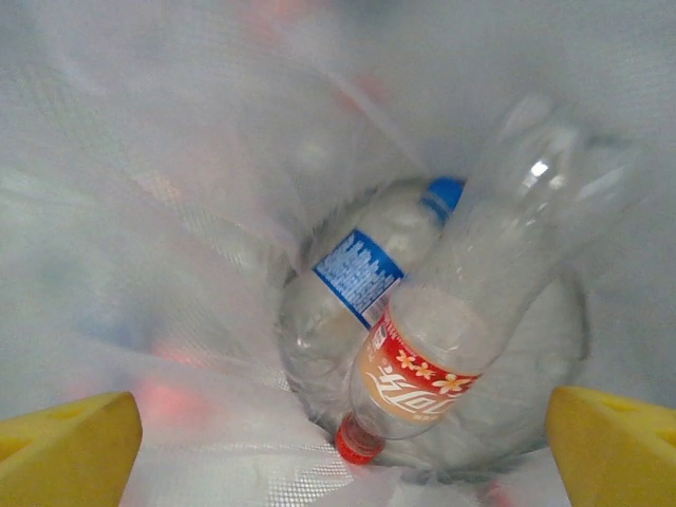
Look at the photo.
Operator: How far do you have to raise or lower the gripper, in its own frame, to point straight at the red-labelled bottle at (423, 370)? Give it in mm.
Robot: 78 down
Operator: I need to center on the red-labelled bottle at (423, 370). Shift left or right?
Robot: right
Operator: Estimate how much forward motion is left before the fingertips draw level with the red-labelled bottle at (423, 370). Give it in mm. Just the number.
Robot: 103
